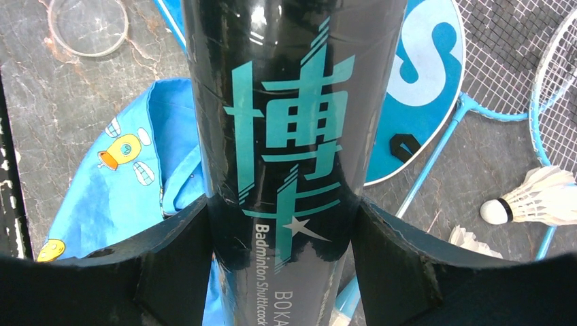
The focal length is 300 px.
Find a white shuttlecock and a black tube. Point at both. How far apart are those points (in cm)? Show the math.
White shuttlecock: pixel (541, 200), depth ≈ 29.5 cm
Black tube: pixel (291, 57), depth ≈ 6.7 cm
Difference across the image ≈ 26.4 cm
Depth difference = 29.5 - 6.7 = 22.8 cm
Straight-line distance = √(difference across the image² + depth difference²) = √(26.4² + 22.8²) = 34.9 cm
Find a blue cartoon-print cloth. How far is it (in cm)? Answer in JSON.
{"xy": [137, 181], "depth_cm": 24.8}
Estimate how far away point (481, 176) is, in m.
0.331
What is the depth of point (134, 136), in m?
0.243
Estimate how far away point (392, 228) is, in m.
0.094
